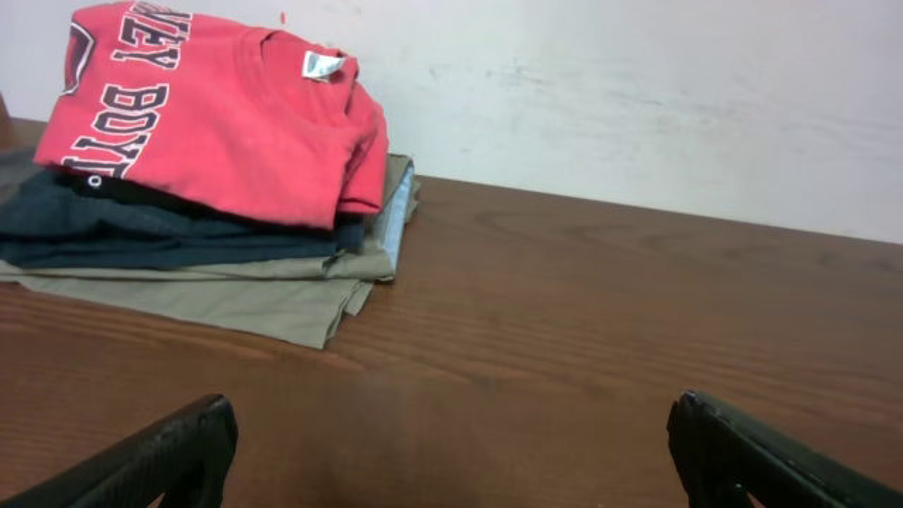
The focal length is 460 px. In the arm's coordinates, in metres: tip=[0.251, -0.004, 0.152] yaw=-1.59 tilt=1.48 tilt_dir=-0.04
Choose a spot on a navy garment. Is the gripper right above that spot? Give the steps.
Navy garment: at (64, 227)
Spot straight below the gripper: below the picture
Offset right in the picture ≈ -0.262 m
Offset up in the picture ≈ 0.222 m
Picture right, in the arm's axes = (cos(yaw), sin(yaw)) = (cos(-1.59), sin(-1.59)) = (-0.019, -1.000)
Picture up, in the arm's axes = (-sin(yaw), cos(yaw)) = (1.000, -0.019)
Move = offset right × picture right + offset up × picture up = -0.262 × (-0.019, -1.000) + 0.222 × (1.000, -0.019) = (0.227, 0.258) m
New position = tip + move = (0.251, -0.004) + (0.227, 0.258) = (0.478, 0.254) m
Distance to move = √(0.227² + 0.258²) = 0.344 m
Lined up (within 0.02 m)? 0.344 ≥ 0.02, so no
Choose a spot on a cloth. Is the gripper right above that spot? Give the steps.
Cloth: at (192, 115)
Spot straight below the gripper: below the picture
Offset right in the picture ≈ -0.187 m
Offset up in the picture ≈ 0.272 m
Picture right, in the arm's axes = (cos(yaw), sin(yaw)) = (cos(-1.59), sin(-1.59)) = (-0.019, -1.000)
Picture up, in the arm's axes = (-sin(yaw), cos(yaw)) = (1.000, -0.019)
Move = offset right × picture right + offset up × picture up = -0.187 × (-0.019, -1.000) + 0.272 × (1.000, -0.019) = (0.276, 0.182) m
New position = tip + move = (0.251, -0.004) + (0.276, 0.182) = (0.527, 0.178) m
Distance to move = √(0.276² + 0.182²) = 0.331 m
Lined up (within 0.02 m)? 0.331 ≥ 0.02, so no
